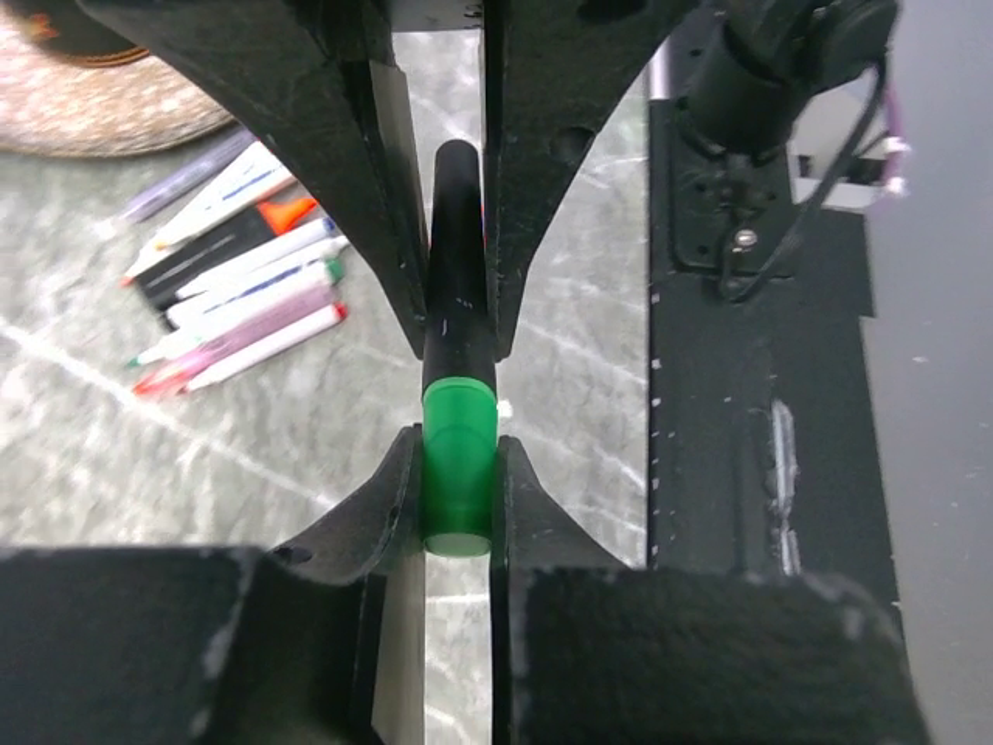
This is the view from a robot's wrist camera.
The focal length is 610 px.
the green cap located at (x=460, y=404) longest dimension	3.6 centimetres
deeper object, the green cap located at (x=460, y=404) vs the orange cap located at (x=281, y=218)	the orange cap
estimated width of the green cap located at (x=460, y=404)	1.4 centimetres
